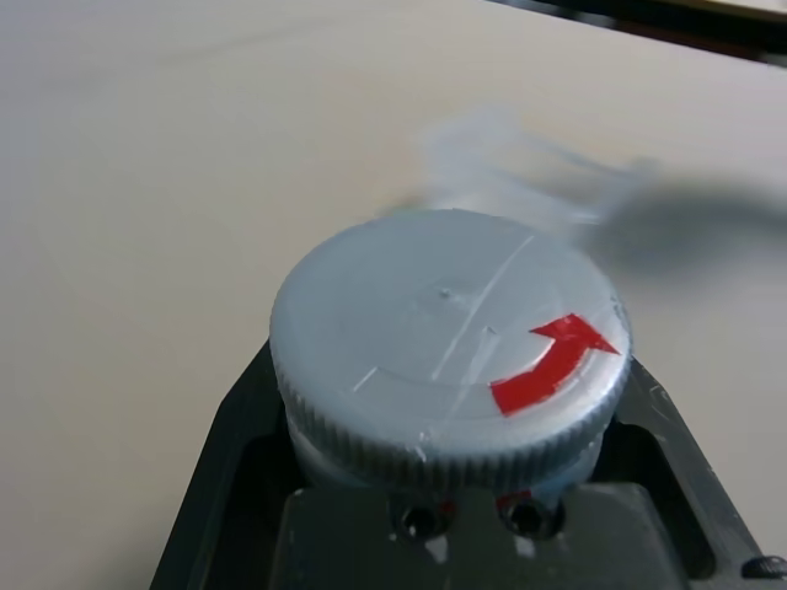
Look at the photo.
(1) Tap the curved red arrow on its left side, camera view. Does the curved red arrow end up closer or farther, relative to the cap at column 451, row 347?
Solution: Farther.
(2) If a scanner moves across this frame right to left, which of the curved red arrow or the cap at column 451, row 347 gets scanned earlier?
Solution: The curved red arrow.
